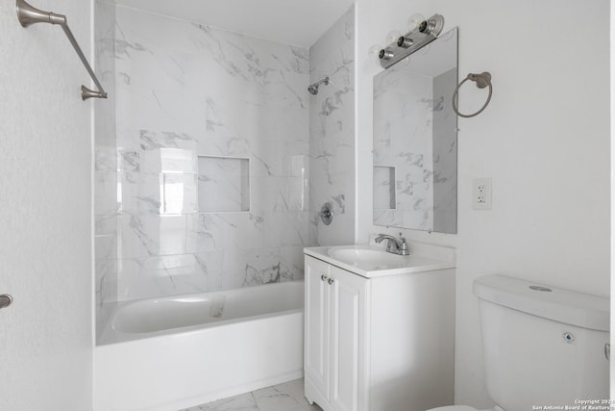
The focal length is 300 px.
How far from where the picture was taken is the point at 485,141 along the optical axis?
1.28m

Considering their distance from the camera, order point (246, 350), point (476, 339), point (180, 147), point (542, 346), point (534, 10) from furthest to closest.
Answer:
point (180, 147)
point (246, 350)
point (476, 339)
point (534, 10)
point (542, 346)

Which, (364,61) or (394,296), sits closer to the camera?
(394,296)

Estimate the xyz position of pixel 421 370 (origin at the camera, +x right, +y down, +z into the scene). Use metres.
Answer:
(0.51, 0.73, 1.35)

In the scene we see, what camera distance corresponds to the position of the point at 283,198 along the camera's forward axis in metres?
2.76

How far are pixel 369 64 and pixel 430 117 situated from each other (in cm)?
71

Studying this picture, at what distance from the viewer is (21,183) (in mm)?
777

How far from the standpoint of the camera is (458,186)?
141 centimetres

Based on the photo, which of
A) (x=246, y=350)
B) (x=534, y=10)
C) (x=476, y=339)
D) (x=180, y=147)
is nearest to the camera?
(x=534, y=10)

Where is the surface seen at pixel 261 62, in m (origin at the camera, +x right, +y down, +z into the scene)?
(-0.40, -1.24, 2.64)

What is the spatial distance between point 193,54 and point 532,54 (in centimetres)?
225

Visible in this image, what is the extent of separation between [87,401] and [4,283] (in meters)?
1.14

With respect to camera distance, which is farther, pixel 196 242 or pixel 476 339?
pixel 196 242

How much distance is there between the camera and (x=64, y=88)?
1.13 metres

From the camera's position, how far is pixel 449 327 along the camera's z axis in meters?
1.41

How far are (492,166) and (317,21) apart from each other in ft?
6.04

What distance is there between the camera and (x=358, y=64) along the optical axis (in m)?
2.13

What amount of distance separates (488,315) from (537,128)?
0.69 m

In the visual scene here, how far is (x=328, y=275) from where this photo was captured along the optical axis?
1.54 metres

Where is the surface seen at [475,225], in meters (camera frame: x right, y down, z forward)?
(0.73, 0.09, 1.33)

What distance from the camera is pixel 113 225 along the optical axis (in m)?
2.11

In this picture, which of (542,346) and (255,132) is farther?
(255,132)

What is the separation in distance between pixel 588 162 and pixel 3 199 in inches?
62.7
